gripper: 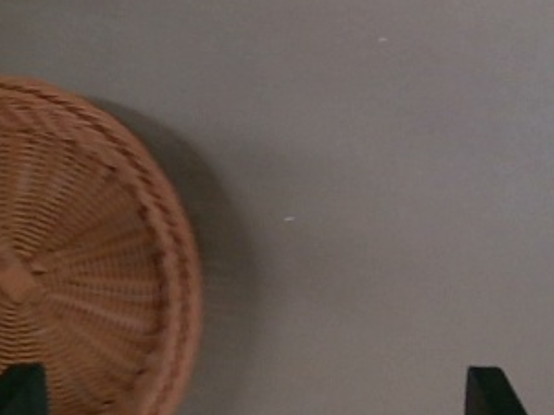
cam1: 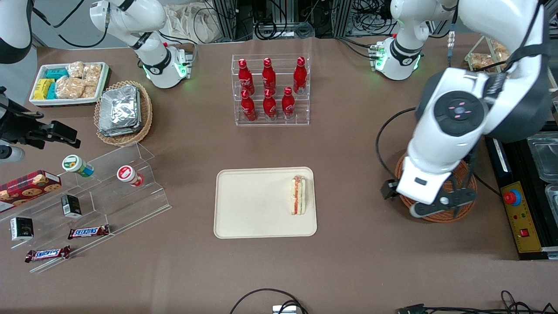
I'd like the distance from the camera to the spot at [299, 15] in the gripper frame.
49.2 cm
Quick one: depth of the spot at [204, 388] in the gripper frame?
53.4 cm
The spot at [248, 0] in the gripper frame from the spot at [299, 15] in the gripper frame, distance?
3.9 cm
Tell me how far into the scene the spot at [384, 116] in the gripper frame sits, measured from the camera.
49.0 cm
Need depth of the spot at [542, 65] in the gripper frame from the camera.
46.7 cm
